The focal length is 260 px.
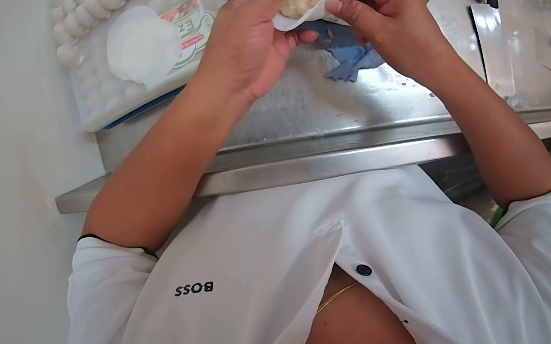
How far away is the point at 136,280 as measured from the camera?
0.622ft

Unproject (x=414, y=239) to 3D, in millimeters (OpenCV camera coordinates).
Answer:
(105, 52, 176)

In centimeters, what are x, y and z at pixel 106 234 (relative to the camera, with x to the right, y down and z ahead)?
(-17.1, 6.4, 22.3)

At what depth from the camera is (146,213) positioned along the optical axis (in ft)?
0.725

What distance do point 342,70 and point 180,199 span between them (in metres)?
0.304

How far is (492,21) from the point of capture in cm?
32.6

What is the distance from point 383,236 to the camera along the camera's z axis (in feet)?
0.590

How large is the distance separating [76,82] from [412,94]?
57.1cm

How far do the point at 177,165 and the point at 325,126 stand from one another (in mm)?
265

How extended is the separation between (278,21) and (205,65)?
7.6 centimetres

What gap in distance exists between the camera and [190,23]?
0.997 ft

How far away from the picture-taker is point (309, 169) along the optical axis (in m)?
0.277

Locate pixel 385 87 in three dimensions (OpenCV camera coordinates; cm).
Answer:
(18.1, -13.8, 39.0)

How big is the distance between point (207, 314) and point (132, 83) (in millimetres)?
330

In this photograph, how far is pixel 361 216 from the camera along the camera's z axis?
7.97 inches

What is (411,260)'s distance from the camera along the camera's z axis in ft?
0.521

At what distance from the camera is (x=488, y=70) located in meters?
0.356
